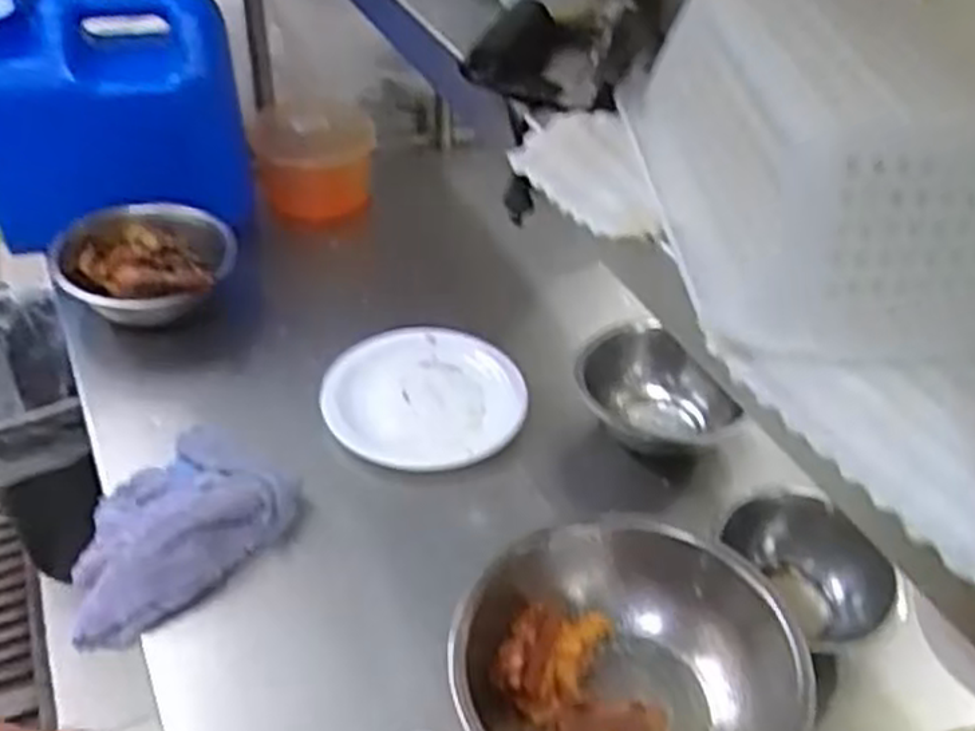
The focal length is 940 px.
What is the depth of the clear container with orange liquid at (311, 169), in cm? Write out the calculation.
Opposite edges: (250, 145), (375, 145)
True size ≈ 15.1 cm
Size in pixels = 375 - 250 = 125 px
Depth = focal length × true size / size in pixels = 940 × 15.1 / 125 = 113.6 cm
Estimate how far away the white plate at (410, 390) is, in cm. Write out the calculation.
Opposite edges: (318, 398), (528, 398)
True size ≈ 20.0 cm
Size in pixels = 528 - 318 = 210 px
Depth = focal length × true size / size in pixels = 940 × 20.0 / 210 = 89.5 cm
